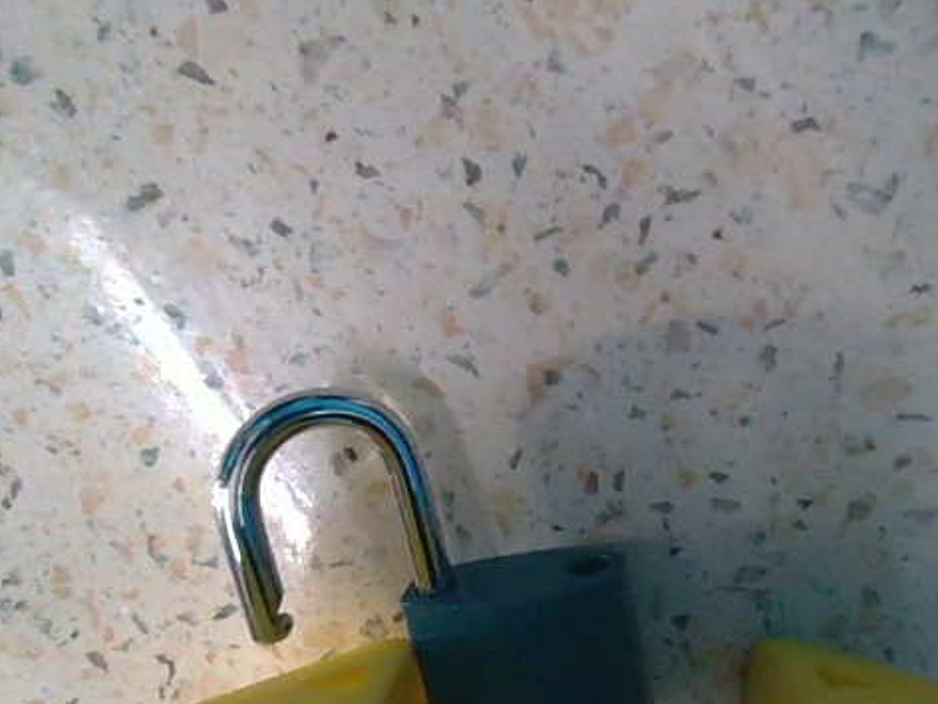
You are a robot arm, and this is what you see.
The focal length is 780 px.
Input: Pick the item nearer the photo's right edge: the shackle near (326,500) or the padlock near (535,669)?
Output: the padlock
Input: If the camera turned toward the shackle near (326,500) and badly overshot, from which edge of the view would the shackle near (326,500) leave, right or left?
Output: right
